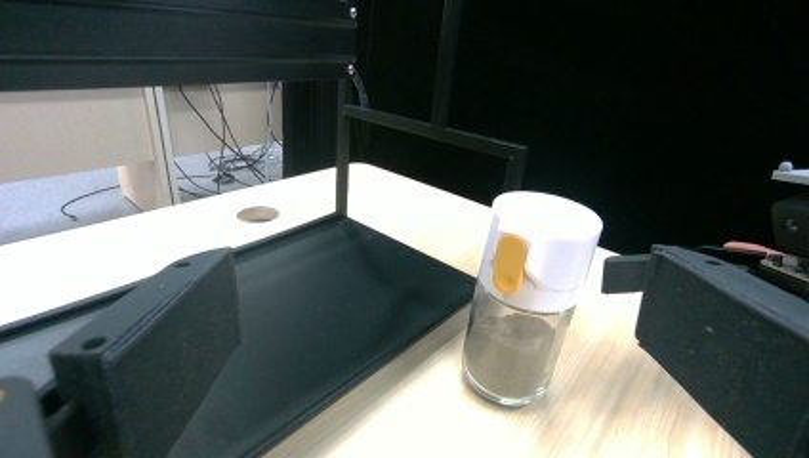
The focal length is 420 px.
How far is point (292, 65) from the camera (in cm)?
34.1
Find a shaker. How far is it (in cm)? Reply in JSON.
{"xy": [546, 228], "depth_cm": 20.4}
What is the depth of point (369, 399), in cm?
26.3
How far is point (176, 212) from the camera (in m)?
0.479
